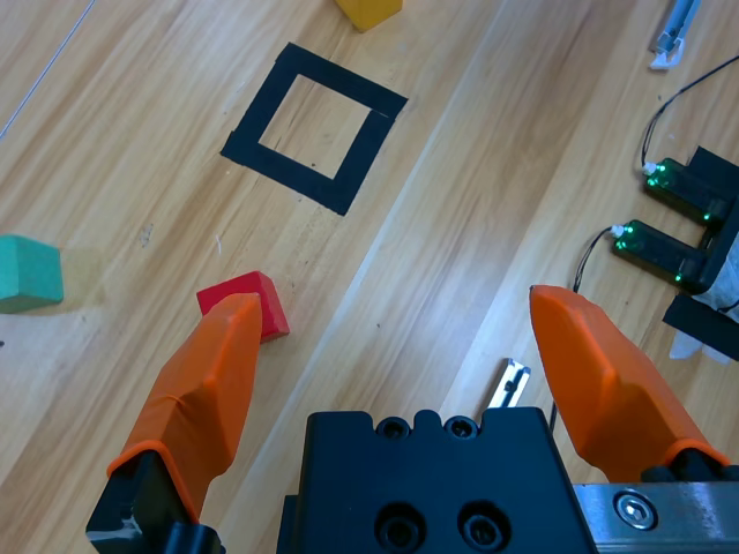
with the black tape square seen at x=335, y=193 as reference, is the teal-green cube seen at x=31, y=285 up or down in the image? Down
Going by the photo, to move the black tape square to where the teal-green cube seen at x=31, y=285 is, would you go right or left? Left
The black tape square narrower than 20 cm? Yes
